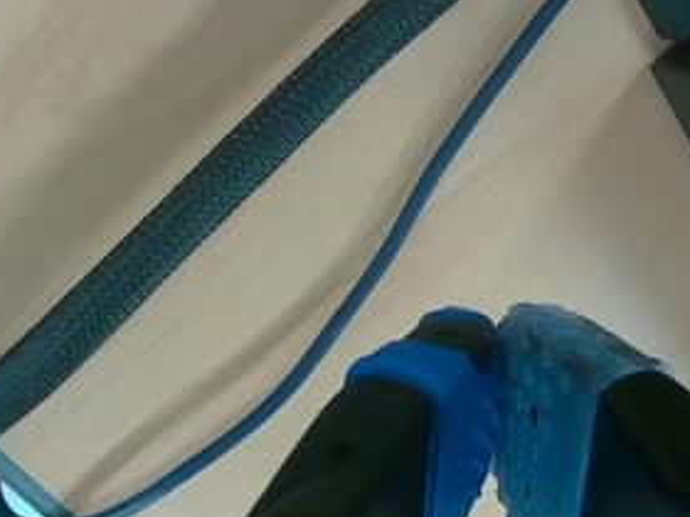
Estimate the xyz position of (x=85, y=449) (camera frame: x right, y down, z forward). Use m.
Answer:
(-0.079, 0.059, 0.299)

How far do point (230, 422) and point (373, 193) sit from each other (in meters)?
0.085

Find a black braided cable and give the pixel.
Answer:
(348, 75)

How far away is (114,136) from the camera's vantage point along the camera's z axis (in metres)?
0.277

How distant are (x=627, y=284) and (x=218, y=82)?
151mm

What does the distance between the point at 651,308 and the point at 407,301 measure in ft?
0.290

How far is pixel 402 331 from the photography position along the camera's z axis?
311 mm

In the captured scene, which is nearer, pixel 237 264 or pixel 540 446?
pixel 540 446

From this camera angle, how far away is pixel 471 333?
0.402 ft

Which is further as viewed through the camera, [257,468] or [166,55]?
[257,468]

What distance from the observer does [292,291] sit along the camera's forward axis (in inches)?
11.79

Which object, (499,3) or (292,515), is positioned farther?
(499,3)

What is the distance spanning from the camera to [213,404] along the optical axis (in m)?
0.304

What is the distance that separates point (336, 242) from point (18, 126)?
3.75 inches

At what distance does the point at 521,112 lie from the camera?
0.982 ft

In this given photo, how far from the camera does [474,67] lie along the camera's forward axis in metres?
0.292

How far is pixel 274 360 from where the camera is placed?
0.305 meters

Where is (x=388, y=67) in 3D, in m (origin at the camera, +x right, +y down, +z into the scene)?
(0.013, -0.055, 0.286)
